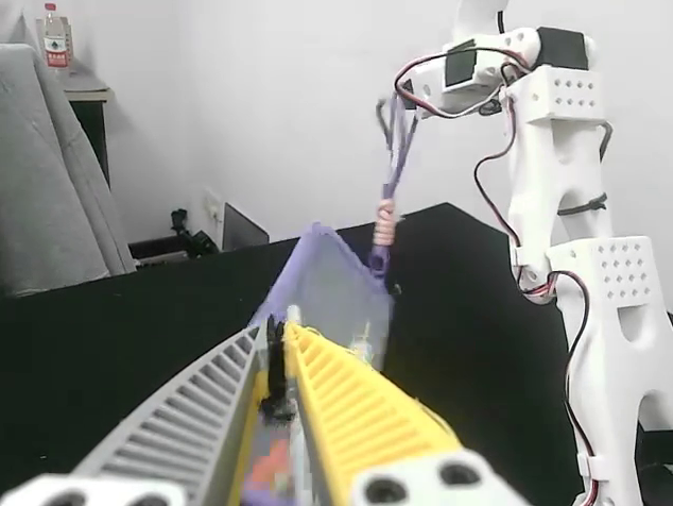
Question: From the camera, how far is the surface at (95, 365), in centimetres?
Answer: 45.9

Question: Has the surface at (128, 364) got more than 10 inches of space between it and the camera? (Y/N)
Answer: Y.

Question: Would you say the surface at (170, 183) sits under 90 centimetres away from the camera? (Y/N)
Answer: N.

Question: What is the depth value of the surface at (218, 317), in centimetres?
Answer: 55.0

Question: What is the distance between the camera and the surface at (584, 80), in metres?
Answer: 0.348

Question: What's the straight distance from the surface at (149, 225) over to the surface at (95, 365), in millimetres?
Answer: 1744

